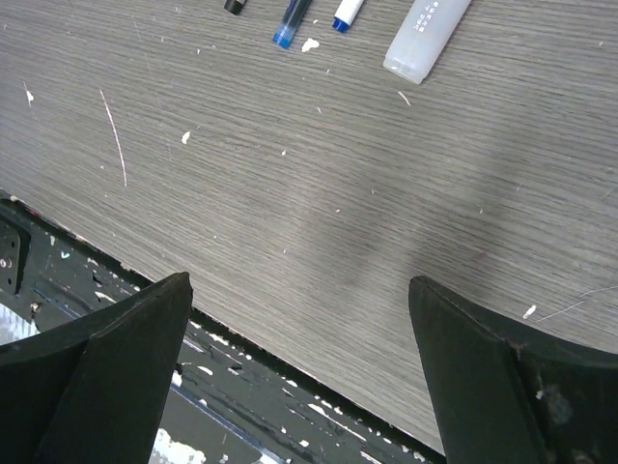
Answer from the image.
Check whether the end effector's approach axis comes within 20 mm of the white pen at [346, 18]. nope
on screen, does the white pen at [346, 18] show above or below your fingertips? The white pen at [346, 18] appears above the fingertips in the image.
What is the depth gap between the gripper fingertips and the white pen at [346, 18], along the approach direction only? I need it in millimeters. Roughly 133 mm ahead of the tips.
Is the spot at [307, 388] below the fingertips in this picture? Yep.
